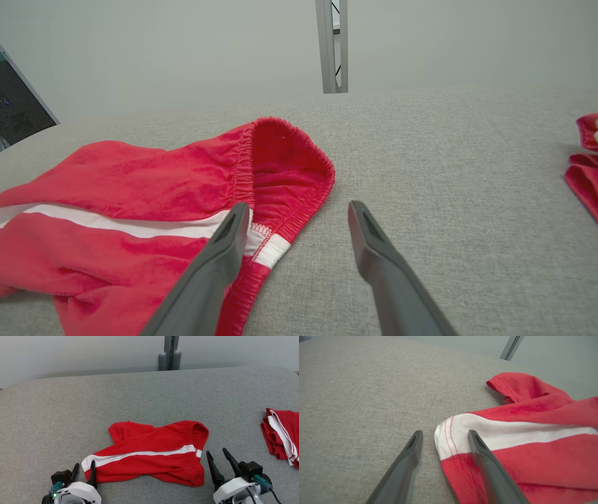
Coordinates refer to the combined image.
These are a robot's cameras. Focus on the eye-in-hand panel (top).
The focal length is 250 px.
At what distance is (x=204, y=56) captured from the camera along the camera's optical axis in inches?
24.04

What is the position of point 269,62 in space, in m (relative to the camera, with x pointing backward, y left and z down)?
(-0.604, 0.075, -0.261)

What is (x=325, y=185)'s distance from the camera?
0.590 ft

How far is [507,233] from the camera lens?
15.0 cm

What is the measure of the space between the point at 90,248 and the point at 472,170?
0.887 ft

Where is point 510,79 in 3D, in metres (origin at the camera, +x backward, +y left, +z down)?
(-0.536, -0.470, -0.197)

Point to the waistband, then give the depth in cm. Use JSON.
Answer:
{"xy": [295, 153], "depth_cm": 18.3}

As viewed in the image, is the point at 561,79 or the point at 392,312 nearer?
the point at 392,312

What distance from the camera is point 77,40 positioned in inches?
24.21

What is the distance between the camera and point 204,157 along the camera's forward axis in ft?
0.615

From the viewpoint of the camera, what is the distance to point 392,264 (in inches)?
2.98

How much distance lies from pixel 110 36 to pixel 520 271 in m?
0.865

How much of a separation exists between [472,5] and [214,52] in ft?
1.863

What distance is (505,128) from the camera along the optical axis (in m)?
0.236

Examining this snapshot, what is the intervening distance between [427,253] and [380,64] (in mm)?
530

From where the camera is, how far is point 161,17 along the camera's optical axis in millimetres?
564

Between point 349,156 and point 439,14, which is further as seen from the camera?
point 439,14

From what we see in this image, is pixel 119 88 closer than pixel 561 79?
No
